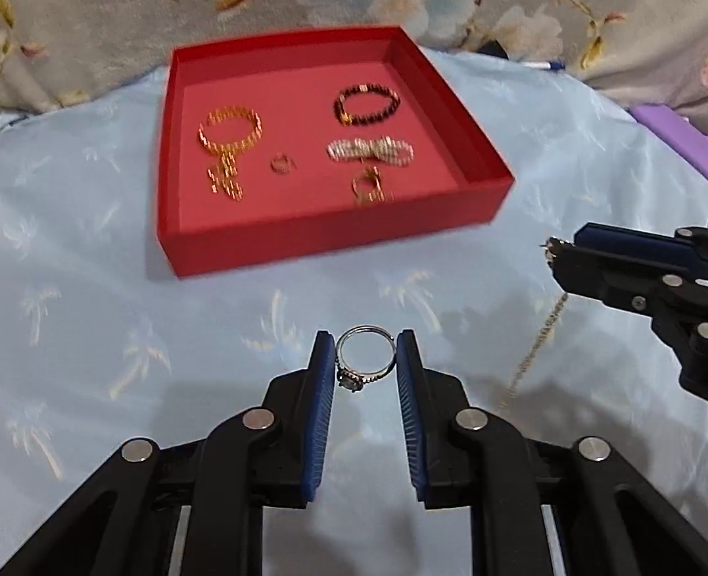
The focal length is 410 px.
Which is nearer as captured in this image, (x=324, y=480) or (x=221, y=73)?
(x=324, y=480)

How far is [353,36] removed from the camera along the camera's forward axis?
0.365 metres

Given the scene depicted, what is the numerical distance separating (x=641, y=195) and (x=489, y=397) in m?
0.308

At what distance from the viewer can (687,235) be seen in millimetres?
117

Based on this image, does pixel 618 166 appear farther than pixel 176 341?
Yes

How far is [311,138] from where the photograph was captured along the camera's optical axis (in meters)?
0.333

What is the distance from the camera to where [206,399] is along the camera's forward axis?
20.5 cm

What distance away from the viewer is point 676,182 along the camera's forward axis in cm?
39.1

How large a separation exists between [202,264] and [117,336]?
73 mm

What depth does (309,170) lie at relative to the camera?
0.313 m

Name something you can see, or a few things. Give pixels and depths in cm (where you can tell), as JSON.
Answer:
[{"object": "red tray", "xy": [327, 230], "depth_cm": 25.1}, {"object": "dark bead bracelet", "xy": [367, 105]}, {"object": "sparkly silver bracelet", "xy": [370, 152]}, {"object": "small ring", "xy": [283, 162]}, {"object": "silver ring", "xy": [363, 359]}, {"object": "gold chain bracelet", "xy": [229, 132]}]

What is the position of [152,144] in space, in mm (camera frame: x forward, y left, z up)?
(325, 188, 127)

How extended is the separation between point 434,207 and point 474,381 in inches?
4.57

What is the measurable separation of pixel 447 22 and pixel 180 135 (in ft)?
1.183

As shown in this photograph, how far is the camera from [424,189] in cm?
31.5

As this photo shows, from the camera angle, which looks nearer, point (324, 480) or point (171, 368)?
point (324, 480)

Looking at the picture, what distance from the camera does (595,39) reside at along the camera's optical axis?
0.452 metres

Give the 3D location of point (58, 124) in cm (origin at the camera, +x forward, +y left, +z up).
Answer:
(33.5, 33.4, 16.9)
